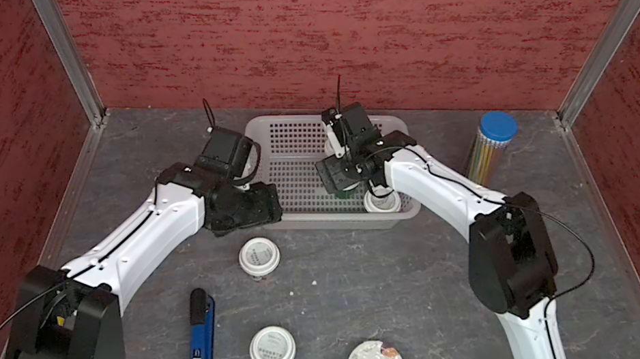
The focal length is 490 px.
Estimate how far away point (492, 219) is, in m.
0.582
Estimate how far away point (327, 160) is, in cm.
91.6
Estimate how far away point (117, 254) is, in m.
0.501
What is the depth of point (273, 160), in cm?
112.8
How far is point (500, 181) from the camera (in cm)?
110.9
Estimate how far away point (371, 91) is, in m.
1.225
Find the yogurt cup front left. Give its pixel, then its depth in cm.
(273, 349), 80.4 cm
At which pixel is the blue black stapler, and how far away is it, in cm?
(202, 305), 86.5 cm
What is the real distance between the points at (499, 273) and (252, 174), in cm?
38.1
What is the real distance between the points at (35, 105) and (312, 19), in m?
0.599
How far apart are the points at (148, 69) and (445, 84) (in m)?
0.719
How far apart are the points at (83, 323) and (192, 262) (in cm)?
53.9
